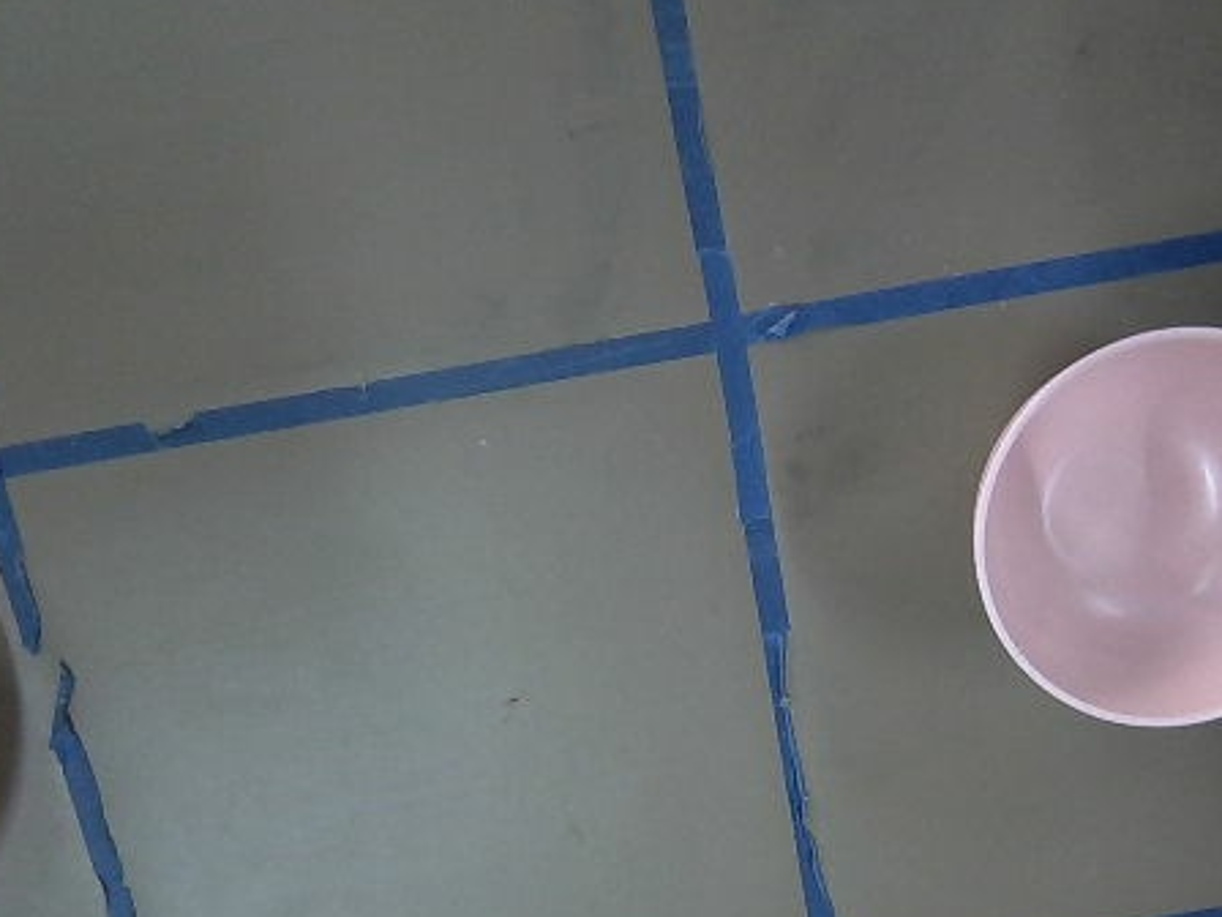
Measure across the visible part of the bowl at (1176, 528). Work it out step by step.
Physical span ~ 12.0 cm
Opposite edges: (1175, 328), (1175, 724)
Span in the image = 724 - 328 = 396 px
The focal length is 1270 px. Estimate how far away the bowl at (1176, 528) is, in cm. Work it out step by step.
Depth = focal length * physical span / span in the image = 1270 * 12.0 / 396 = 38.5 cm
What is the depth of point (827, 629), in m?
0.432
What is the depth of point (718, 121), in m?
0.390
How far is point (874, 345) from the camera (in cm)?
40.9
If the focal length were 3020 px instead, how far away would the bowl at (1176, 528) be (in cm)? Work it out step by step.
Depth = focal length * physical span / span in the image = 3020 * 12.0 / 396 = 91.5 cm
